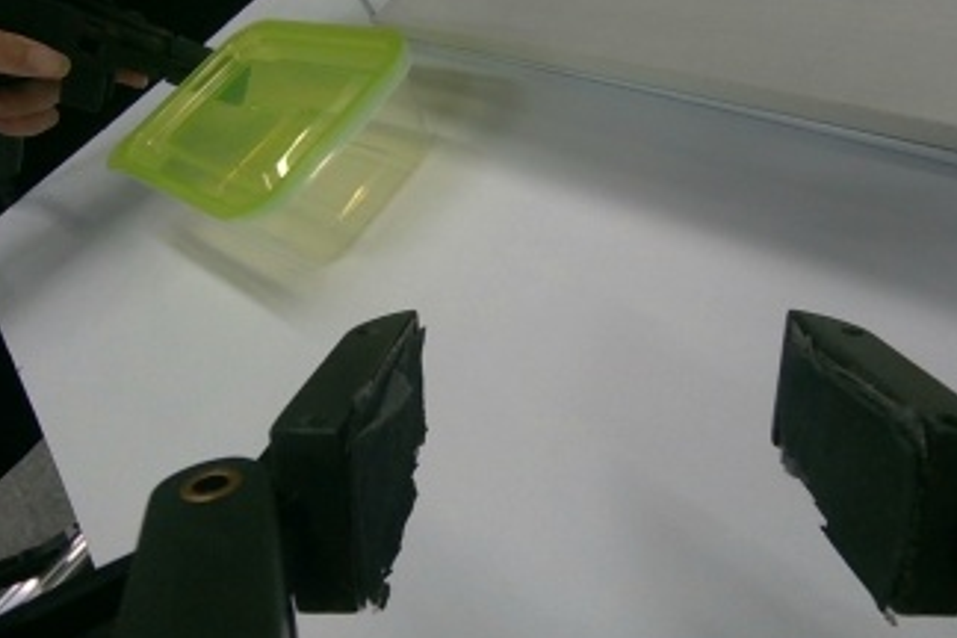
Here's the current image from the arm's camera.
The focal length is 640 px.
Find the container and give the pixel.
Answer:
(261,110)
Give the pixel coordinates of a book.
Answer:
I can't see the book here.
